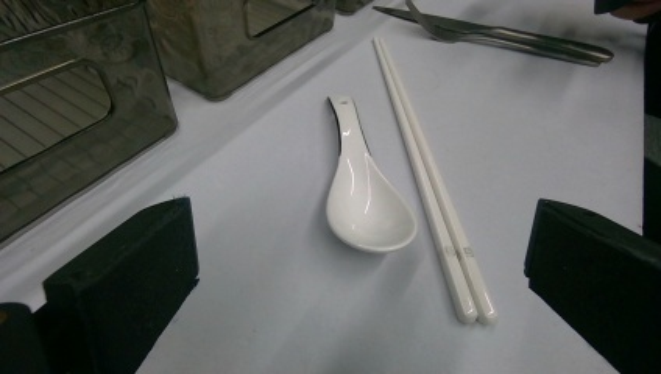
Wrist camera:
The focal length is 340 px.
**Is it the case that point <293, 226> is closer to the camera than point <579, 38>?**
yep

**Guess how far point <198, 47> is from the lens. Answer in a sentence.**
That's 0.200m.

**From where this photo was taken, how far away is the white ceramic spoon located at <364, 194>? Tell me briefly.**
0.191m.

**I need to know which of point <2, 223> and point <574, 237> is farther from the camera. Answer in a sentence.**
Point <2, 223> is more distant.

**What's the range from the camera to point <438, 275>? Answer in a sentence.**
It's roughly 0.163m from the lens.

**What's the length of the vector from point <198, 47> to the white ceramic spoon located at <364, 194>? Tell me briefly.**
Just about 0.131m.

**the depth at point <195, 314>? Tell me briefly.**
Somewhere near 0.142m.

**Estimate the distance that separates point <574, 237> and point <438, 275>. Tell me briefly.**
Roughly 0.096m in a straight line.

